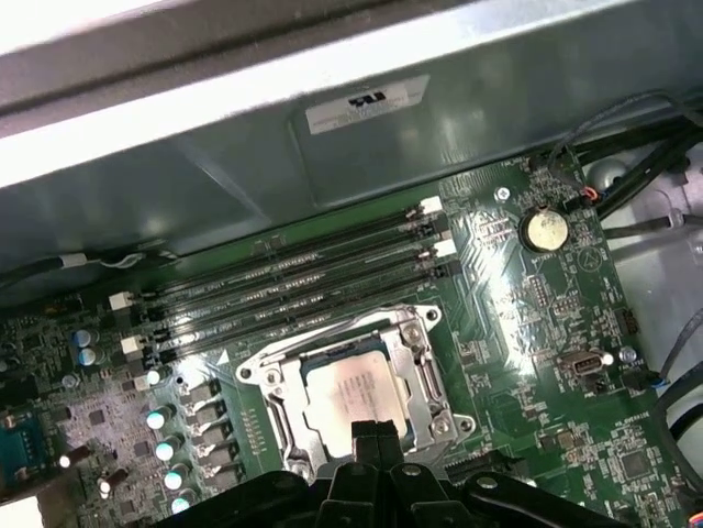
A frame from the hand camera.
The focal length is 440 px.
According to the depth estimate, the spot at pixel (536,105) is 15.1 cm from the camera.
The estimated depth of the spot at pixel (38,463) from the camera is 20.2 cm.
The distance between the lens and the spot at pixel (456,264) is 20.0 cm.
